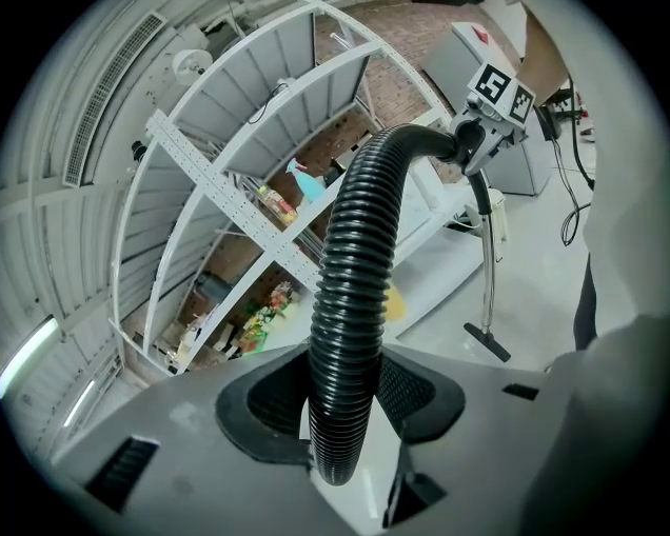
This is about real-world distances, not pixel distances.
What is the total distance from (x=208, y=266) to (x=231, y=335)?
0.73 m

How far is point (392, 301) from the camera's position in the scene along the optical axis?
2.853ft

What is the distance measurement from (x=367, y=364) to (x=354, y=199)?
93mm

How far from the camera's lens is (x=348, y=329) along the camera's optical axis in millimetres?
78

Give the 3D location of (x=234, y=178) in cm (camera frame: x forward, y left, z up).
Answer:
(70.1, 53.2, 47.2)

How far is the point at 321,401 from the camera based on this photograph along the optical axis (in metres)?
0.09

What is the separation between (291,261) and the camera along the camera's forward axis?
68.3 cm

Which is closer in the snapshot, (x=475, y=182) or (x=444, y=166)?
(x=475, y=182)

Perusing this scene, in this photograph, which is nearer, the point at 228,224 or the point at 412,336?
the point at 412,336

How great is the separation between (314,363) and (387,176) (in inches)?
4.80

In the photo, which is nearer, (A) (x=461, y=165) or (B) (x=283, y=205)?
(A) (x=461, y=165)

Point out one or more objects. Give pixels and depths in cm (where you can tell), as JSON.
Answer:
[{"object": "hose", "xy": [351, 315], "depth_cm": 7.7}, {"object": "wand", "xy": [489, 261]}]

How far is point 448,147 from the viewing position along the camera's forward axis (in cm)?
16.5

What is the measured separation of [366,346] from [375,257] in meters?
0.05

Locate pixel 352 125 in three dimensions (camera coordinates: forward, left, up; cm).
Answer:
(98.7, -12.7, 109.9)

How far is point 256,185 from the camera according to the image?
102.2 centimetres

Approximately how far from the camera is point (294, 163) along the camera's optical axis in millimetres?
593

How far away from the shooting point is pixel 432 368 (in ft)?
0.21
